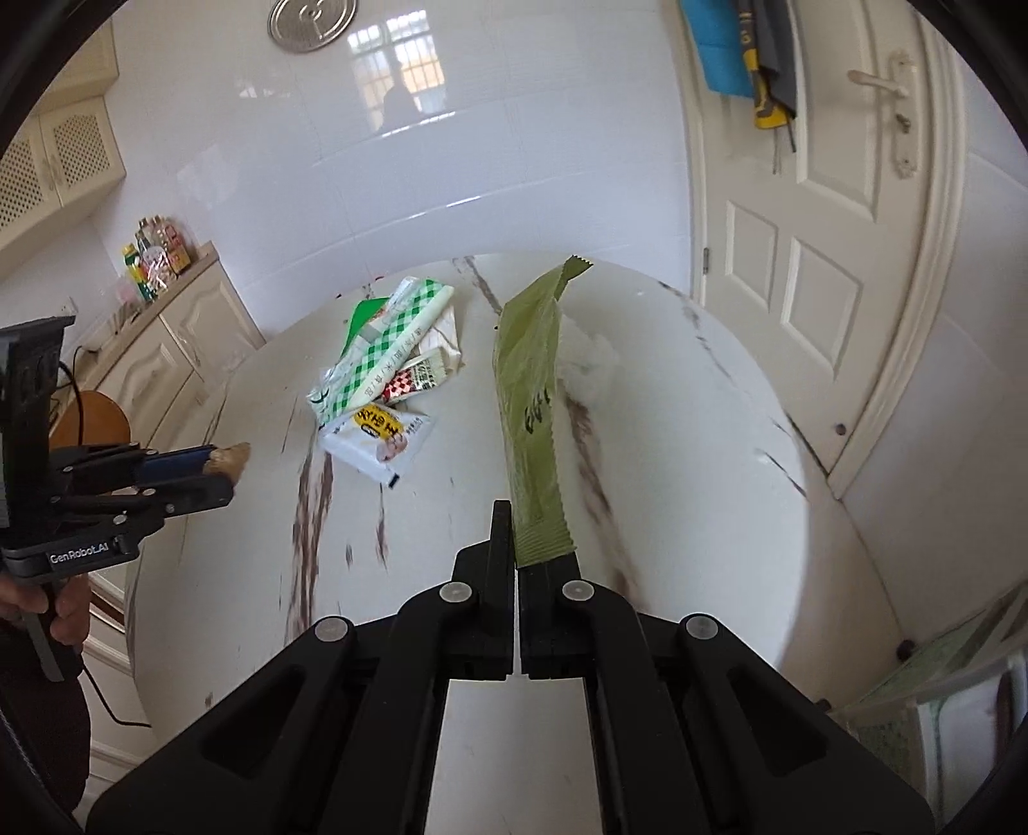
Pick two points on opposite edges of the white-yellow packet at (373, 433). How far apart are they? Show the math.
Actual span: about 4.5 cm
Opposite edges: (355, 468), (388, 407)
Apparent span = sqrt((388 - 355)^2 + (468 - 407)^2) = 69 px
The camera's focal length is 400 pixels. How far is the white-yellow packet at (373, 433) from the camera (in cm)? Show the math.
Distance = focal length * actual span / apparent span = 400 * 4.5 / 69 = 26.1 cm
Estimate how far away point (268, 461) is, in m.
0.27
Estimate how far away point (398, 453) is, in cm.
23.6
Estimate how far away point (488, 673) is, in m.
0.07
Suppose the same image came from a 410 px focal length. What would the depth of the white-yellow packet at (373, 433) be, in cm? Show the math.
Distance = focal length * actual span / apparent span = 410 * 4.5 / 69 = 26.7 cm
